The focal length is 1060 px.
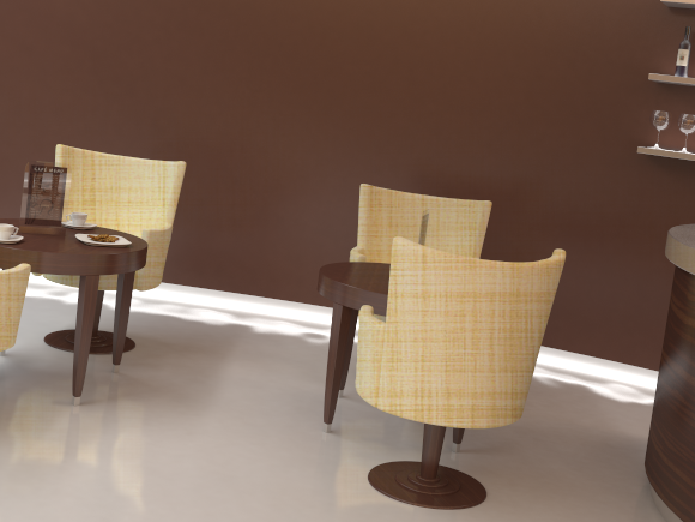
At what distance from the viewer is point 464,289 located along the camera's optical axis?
381cm

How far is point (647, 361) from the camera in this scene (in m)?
6.39

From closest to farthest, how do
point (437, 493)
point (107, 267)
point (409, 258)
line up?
point (409, 258) < point (437, 493) < point (107, 267)

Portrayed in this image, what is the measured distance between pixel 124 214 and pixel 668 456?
3229mm

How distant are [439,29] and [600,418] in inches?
102

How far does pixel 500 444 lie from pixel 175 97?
325 cm

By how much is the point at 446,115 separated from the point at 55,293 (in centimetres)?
272

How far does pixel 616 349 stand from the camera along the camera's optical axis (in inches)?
254

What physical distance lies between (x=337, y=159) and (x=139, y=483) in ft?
10.7

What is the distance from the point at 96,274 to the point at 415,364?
5.08 feet

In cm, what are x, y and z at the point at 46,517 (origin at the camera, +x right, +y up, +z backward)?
(-99, -84, -359)

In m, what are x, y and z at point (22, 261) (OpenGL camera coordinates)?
(-1.37, 0.00, -4.51)

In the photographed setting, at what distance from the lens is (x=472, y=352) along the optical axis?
153 inches

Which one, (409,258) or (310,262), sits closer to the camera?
(409,258)

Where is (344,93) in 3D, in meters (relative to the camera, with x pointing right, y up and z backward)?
(-0.02, 1.07, -6.74)

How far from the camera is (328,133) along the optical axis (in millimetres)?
6794

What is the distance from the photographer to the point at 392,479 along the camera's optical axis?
4312 mm

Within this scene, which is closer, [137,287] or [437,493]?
[437,493]

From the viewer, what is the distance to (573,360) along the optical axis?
21.9 ft

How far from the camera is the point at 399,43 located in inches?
261

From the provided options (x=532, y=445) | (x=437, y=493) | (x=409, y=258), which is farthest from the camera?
(x=532, y=445)

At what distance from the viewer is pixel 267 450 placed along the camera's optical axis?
4483 millimetres

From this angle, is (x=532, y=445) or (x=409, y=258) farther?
(x=532, y=445)
